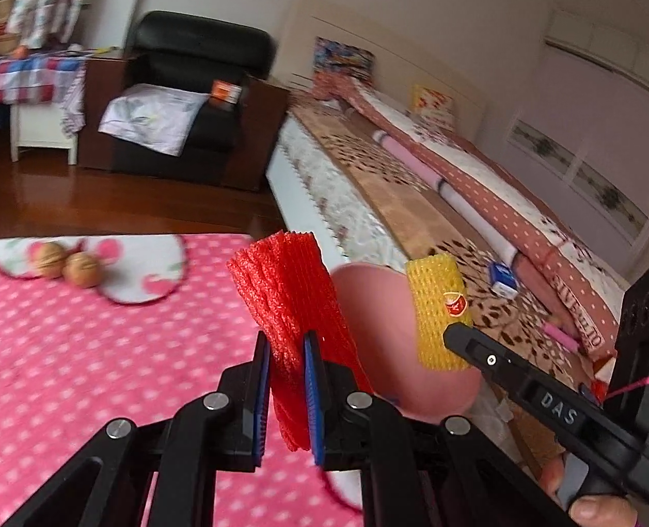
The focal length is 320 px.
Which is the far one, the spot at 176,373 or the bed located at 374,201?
the bed located at 374,201

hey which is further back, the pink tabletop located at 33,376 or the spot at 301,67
the spot at 301,67

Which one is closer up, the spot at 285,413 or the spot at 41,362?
the spot at 285,413

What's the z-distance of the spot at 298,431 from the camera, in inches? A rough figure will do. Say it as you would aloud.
four inches

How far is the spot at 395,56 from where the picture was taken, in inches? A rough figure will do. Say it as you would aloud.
seventy inches

